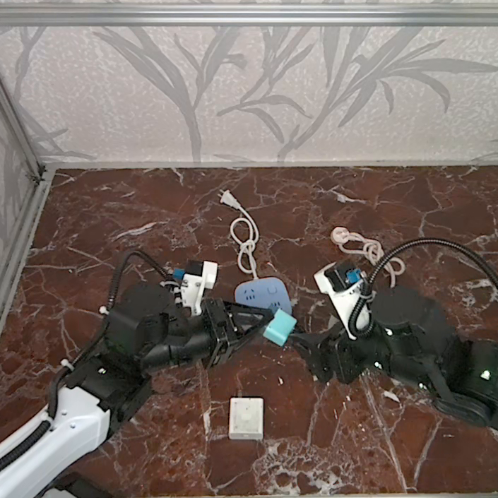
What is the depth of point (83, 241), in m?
1.109
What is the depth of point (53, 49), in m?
1.036
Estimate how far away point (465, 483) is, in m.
0.805
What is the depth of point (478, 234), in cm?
112.1
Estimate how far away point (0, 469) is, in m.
0.473
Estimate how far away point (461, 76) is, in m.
1.104
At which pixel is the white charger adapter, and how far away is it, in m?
(246, 422), 0.835 m
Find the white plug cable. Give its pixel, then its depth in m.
(244, 232), 1.115 m
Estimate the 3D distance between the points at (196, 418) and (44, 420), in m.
0.388
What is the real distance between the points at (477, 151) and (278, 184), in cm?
50.3
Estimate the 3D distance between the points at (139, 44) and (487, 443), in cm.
95.3
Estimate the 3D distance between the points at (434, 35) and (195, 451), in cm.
88.5
